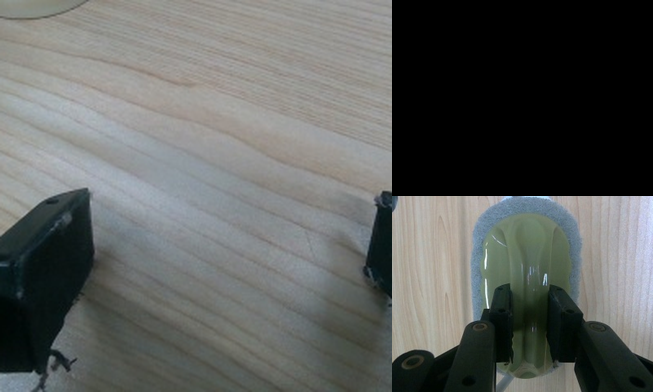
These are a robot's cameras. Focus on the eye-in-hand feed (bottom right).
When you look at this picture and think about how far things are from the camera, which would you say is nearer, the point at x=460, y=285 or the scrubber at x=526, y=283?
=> Pretty sure it's the scrubber at x=526, y=283.
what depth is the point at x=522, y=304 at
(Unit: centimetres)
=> The point at x=522, y=304 sits about 9.7 centimetres away.
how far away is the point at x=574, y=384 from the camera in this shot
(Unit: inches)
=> I'd estimate 7.3 inches.
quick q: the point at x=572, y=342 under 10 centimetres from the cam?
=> Yes
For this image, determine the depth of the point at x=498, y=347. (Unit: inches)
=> Somewhere near 3.1 inches.
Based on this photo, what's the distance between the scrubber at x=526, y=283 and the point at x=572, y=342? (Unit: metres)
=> Best guess: 0.037 metres.
